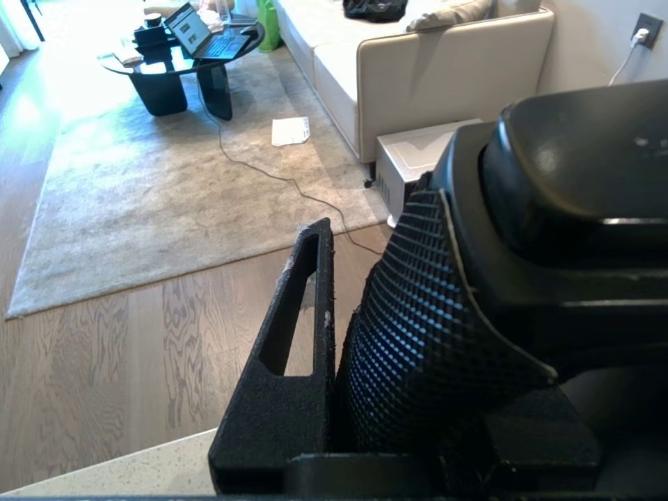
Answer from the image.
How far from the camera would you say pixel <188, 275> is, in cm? 177 centimeters
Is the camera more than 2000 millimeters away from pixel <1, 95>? yep
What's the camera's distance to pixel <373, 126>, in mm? 1788 millimeters
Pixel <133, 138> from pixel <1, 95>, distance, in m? 1.29 meters
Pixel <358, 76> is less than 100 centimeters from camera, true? nope
